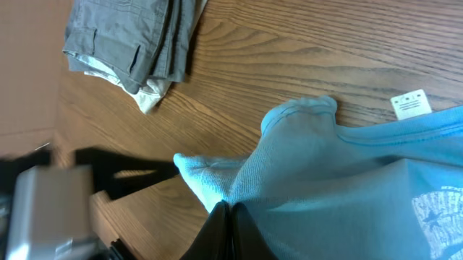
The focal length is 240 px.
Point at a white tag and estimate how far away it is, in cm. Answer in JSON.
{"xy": [410, 104], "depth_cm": 21.7}
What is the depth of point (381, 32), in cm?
22.8
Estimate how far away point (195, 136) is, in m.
0.37
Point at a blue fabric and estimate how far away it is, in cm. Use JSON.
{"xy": [349, 191], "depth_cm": 19.7}
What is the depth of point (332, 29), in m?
0.25
